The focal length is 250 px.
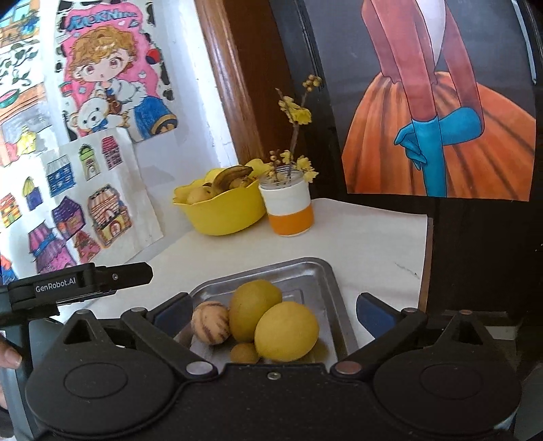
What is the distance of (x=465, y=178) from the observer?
0.51 m

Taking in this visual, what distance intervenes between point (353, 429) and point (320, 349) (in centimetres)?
19.9

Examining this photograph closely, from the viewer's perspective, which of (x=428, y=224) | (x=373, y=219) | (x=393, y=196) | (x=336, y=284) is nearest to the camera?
(x=336, y=284)

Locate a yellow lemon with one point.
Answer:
[286,330]

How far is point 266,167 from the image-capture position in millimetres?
495

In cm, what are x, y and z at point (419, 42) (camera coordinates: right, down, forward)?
(33.8, -44.6, 38.5)

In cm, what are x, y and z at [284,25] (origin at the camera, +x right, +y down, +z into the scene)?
(2.8, -56.0, 50.7)

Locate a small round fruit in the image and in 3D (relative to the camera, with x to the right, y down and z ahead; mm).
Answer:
[244,352], at (-28, 111, 220)

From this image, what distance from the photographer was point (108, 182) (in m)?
0.38

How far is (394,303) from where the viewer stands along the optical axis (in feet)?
0.80

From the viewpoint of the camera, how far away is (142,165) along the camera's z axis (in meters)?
0.44

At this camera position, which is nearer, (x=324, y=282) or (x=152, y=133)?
(x=324, y=282)

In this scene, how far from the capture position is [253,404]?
4.6 centimetres

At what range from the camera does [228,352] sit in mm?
245

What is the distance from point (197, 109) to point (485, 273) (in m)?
0.96

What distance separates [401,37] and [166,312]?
673 mm

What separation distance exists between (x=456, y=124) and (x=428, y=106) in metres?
0.08

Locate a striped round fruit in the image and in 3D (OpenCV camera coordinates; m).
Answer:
(210, 322), at (-0.066, 0.091, 0.246)

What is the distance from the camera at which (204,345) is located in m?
0.26

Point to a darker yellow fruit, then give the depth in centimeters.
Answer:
(254, 308), 24.3 centimeters

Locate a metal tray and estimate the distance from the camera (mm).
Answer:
(315, 274), 312 mm

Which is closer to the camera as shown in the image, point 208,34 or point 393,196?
point 208,34
